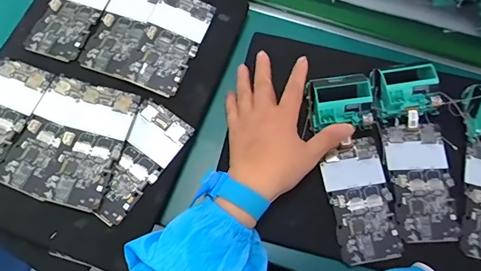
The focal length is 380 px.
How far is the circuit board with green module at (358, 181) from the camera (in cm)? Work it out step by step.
Edge pixels: (329, 77), (367, 263)
Real size ~ 20.9 cm
Size in pixels = sqrt((367 - 329)**2 + (263 - 77)**2) = 190 px
Depth = focal length * real size / size in pixels = 380 * 20.9 / 190 = 41.8 cm
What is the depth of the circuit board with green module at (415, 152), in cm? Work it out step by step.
Edge pixels: (402, 66), (426, 243)
Real size ~ 19.5 cm
Size in pixels = sqrt((426 - 402)**2 + (243 - 66)**2) = 179 px
Depth = focal length * real size / size in pixels = 380 * 19.5 / 179 = 41.4 cm
